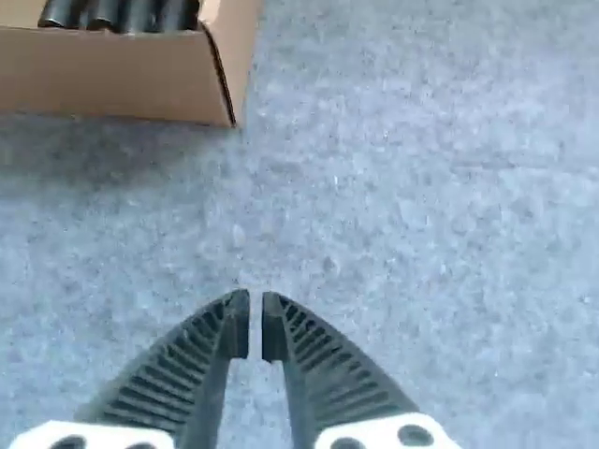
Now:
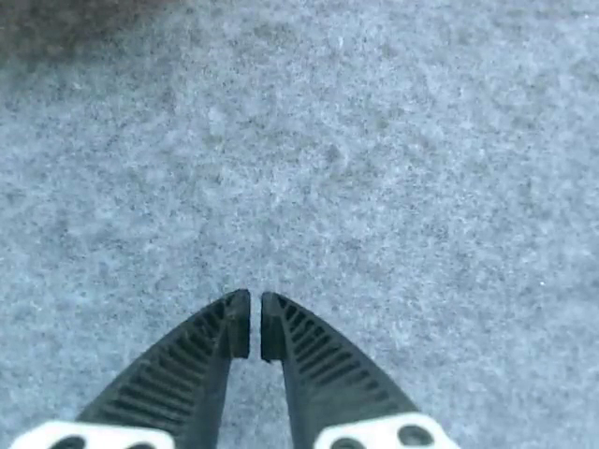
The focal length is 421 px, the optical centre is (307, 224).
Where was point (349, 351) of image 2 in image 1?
on the gripper
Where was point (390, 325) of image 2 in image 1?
hidden
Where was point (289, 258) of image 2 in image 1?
hidden
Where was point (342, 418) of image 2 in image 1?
on the gripper
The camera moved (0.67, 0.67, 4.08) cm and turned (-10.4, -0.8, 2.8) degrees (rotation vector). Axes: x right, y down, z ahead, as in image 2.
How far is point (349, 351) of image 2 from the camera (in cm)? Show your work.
Same point in image 1: it moves with the camera, so can't triangulate
Depth by eye ~ 9.8 cm
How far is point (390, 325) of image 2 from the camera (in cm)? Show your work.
Same point in image 1: hidden, so can't triangulate
Depth by eye ~ 13.6 cm
